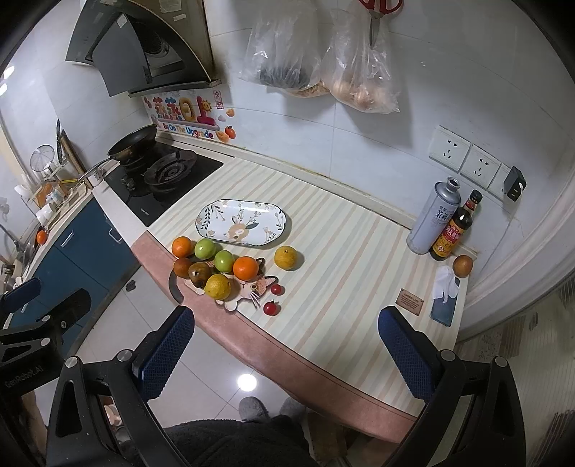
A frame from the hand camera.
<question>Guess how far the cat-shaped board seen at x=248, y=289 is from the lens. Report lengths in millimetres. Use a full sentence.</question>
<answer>The cat-shaped board seen at x=248, y=289 is at a depth of 539 millimetres.</answer>
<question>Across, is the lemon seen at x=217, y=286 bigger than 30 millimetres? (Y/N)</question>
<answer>Y</answer>
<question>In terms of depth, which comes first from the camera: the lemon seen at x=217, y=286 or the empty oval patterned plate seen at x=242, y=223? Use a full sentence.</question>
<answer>Between the lemon seen at x=217, y=286 and the empty oval patterned plate seen at x=242, y=223, the one that comes first in depth is the lemon.</answer>
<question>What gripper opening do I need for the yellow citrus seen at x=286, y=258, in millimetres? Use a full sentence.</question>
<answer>Edge to edge, the yellow citrus seen at x=286, y=258 spans 58 millimetres.</answer>
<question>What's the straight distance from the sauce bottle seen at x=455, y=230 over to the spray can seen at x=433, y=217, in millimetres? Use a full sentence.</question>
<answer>A straight line from the sauce bottle seen at x=455, y=230 to the spray can seen at x=433, y=217 would be 77 millimetres long.</answer>
